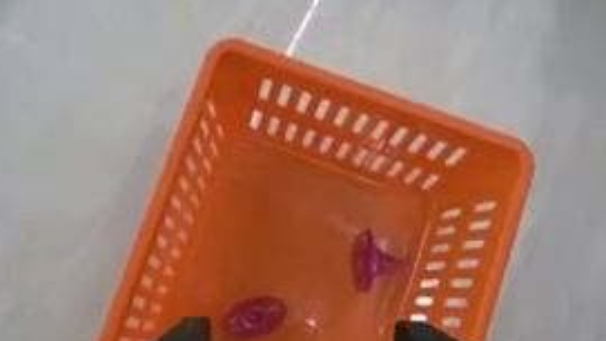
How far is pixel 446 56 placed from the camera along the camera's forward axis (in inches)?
12.25

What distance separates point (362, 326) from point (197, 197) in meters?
0.08

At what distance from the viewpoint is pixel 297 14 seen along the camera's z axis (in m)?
0.31

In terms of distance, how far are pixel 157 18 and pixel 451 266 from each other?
0.15 meters

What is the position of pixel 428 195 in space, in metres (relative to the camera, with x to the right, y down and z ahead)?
(0.048, 0.010, 0.287)

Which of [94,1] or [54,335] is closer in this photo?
[54,335]

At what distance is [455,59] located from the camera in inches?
12.26

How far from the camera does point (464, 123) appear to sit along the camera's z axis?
0.796ft

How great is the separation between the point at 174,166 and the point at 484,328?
0.11 m

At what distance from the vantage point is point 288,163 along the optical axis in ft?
0.94

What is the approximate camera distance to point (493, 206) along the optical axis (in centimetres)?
24.9

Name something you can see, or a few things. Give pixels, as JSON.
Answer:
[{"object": "orange basket", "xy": [170, 273]}]

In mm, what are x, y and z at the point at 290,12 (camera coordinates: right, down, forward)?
(-6, -65, 306)

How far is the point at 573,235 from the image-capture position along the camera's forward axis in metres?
0.30

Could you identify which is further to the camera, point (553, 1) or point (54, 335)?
point (553, 1)

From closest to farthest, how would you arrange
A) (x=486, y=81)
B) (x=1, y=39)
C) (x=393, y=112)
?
(x=393, y=112) → (x=1, y=39) → (x=486, y=81)

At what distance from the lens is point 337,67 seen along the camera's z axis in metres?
0.30

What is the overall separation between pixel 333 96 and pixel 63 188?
0.11m
